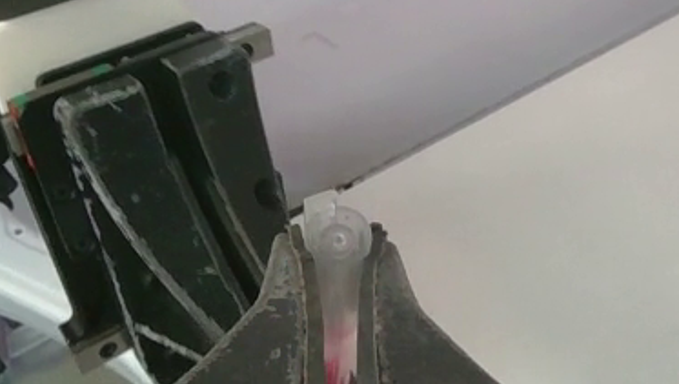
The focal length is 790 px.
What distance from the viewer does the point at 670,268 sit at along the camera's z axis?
55.6cm

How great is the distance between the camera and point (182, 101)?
0.205 metres

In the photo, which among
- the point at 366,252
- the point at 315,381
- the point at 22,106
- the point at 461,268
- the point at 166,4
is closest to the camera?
the point at 315,381

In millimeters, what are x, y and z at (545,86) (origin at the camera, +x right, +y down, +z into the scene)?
(197, -102, 747)

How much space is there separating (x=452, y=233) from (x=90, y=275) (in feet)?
1.493

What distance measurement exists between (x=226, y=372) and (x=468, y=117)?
756mm

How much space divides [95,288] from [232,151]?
0.065 metres

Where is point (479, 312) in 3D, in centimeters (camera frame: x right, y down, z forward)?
(10.5, 9.0, 59.2)

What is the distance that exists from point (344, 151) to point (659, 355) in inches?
15.16

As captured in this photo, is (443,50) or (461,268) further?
(443,50)

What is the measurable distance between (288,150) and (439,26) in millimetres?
191

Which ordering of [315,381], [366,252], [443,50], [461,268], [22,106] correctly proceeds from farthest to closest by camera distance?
[443,50], [461,268], [22,106], [366,252], [315,381]

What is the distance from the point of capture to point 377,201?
72.3 centimetres

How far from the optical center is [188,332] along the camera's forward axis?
222 mm

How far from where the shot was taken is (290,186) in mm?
809

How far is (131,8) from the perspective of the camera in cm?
21.4

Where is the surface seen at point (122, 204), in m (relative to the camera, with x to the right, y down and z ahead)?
(-0.055, 0.003, 0.200)

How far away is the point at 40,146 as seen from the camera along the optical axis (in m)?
0.203

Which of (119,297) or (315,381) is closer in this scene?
(315,381)

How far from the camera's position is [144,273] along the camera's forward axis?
0.221 m

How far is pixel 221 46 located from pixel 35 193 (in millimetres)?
65

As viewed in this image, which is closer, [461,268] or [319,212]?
[319,212]

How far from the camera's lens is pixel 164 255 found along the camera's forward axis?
204 mm
